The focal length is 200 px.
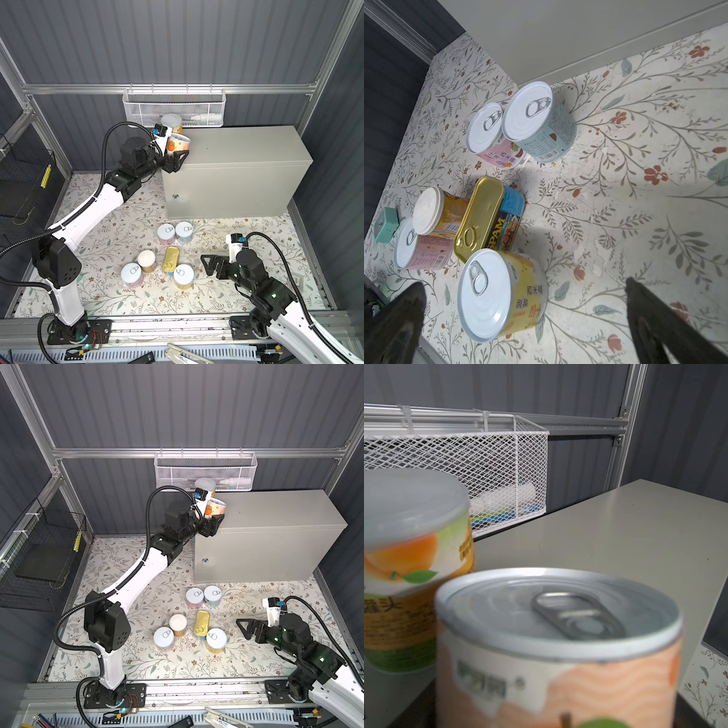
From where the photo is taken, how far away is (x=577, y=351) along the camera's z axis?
0.630 ft

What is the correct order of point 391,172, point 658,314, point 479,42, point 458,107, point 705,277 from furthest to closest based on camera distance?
point 391,172 > point 458,107 > point 479,42 > point 705,277 > point 658,314

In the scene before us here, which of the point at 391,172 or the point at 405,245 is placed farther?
the point at 391,172

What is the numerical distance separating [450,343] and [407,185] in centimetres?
38.9

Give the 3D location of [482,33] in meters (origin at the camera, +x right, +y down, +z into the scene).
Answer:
(-0.088, -0.189, 0.267)

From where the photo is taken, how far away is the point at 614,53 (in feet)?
0.851

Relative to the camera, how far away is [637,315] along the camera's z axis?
0.294 feet

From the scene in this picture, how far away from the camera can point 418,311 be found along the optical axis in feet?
0.276

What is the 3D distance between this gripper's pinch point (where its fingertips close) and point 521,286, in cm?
10.5

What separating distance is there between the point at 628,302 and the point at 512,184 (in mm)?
228

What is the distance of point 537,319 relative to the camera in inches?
8.40

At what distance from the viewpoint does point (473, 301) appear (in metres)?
0.196

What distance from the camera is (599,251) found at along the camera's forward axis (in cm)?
20.9

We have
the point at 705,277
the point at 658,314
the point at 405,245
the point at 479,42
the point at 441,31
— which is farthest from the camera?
the point at 441,31

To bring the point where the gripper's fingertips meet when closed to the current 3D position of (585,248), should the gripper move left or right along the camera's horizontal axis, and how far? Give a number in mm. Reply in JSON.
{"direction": "right", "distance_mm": 50}

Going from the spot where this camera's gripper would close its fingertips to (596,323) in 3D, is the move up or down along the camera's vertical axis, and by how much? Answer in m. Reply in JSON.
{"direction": "down", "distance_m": 0.070}

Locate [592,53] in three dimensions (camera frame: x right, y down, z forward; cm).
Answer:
(5.9, -15.6, 26.8)

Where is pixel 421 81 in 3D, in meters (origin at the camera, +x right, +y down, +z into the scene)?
(-0.483, -0.366, 0.742)

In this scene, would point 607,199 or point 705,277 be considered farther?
point 607,199

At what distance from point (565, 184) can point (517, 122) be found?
3.58 inches

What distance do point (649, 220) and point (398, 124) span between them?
817mm

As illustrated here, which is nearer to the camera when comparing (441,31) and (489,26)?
(489,26)

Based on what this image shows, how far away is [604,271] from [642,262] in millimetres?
34

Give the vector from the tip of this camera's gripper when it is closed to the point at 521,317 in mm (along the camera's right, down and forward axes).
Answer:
(-13, 68, 93)

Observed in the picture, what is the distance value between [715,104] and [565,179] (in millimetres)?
154

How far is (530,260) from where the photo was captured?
231 millimetres

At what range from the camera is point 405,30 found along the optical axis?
2.191ft
